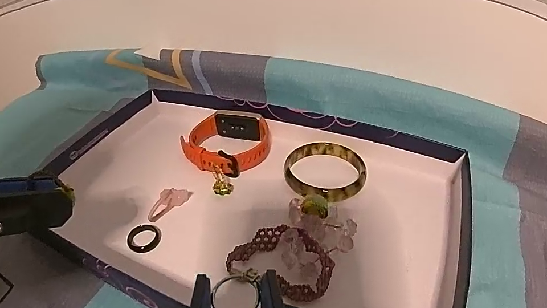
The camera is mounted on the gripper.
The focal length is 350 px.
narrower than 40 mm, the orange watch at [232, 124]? No.
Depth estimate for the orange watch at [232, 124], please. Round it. 0.30 m.
